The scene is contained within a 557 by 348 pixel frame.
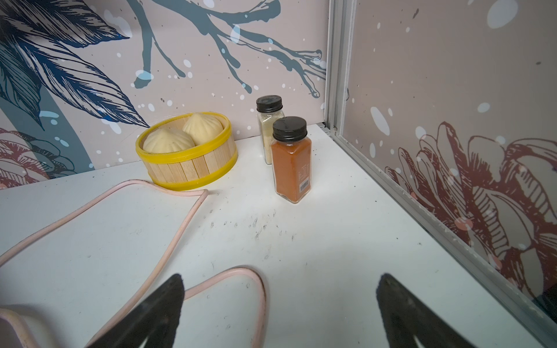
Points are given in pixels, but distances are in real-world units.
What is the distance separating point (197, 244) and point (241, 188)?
0.339ft

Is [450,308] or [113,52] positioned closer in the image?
[450,308]

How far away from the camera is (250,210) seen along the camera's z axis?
28.1cm

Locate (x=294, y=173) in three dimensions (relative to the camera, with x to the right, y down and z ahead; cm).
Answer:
(1.9, 0.2, 25.2)

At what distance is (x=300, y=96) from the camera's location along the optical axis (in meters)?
0.504

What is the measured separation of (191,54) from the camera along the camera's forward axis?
1.318 ft

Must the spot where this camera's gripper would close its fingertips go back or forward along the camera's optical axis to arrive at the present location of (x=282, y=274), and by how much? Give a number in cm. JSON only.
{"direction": "forward", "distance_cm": 11.3}

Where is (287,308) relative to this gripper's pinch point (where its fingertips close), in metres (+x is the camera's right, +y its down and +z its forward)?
(0.006, 0.069, 0.089)

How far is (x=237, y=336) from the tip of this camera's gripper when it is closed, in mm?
118

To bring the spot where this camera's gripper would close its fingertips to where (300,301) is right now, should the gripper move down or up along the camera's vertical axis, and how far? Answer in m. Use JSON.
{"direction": "down", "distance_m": 0.066}

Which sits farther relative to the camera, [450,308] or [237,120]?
[237,120]

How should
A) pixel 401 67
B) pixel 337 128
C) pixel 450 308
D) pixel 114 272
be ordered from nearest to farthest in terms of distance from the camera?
1. pixel 450 308
2. pixel 114 272
3. pixel 401 67
4. pixel 337 128

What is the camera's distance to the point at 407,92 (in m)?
0.310

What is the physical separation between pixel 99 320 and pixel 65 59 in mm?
422

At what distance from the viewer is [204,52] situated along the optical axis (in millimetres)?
407

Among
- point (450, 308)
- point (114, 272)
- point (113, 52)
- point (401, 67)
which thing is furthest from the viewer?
point (113, 52)

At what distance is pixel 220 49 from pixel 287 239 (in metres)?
0.385

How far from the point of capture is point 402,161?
349mm

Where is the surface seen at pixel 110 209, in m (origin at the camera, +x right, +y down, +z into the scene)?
(-0.267, 0.055, 0.306)

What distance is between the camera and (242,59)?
0.431 meters

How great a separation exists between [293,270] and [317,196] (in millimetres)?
112

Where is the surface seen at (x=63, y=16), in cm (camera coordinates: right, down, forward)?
(-36.4, -24.3, 32.8)

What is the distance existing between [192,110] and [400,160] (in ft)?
1.461

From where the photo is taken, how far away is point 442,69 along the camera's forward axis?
0.253 m

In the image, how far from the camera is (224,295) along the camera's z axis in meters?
0.197

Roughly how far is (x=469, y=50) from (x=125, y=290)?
0.454 meters
